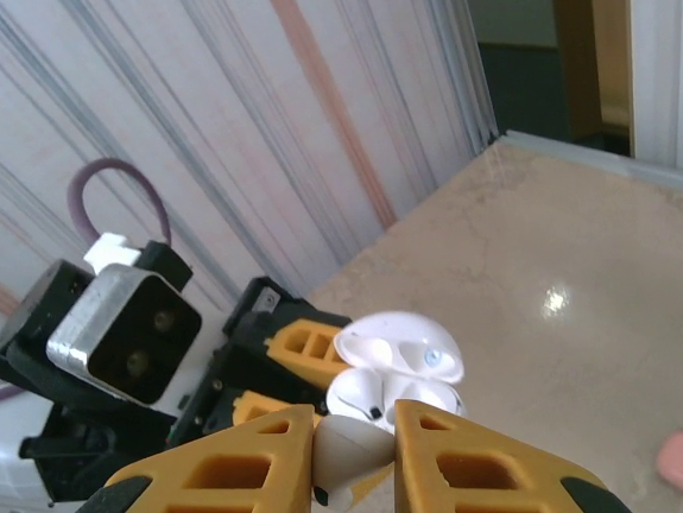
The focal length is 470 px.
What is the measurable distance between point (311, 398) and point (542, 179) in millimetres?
628

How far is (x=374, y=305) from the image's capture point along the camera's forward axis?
2.227 feet

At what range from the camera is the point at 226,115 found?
2.147 feet

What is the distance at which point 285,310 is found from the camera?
0.690 feet

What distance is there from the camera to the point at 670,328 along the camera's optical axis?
474 millimetres

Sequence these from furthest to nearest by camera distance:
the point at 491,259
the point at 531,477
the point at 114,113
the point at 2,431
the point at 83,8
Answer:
the point at 491,259
the point at 114,113
the point at 83,8
the point at 2,431
the point at 531,477

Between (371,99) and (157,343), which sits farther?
(371,99)

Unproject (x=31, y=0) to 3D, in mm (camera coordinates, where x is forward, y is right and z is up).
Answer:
(508, -334, 276)

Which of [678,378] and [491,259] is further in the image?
[491,259]

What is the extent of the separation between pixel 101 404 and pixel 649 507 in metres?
0.424

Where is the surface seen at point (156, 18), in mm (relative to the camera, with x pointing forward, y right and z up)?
(569, -225, 289)

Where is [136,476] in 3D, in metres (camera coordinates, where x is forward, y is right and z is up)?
(0.065, -0.028, -0.030)

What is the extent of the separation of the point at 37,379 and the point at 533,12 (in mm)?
3000

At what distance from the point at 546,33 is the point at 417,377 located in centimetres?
297.5

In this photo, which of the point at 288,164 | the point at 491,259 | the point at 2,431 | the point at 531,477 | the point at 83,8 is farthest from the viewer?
the point at 288,164

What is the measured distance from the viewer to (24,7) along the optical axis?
50.7 centimetres

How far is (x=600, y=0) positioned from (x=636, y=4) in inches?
1.84

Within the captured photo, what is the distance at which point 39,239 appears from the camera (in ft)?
1.968

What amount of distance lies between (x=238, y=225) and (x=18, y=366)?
0.515 m

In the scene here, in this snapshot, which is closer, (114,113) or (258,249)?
(114,113)

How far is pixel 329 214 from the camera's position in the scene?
80.1 cm

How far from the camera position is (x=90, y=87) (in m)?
0.563

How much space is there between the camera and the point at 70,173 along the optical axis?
1.931 ft
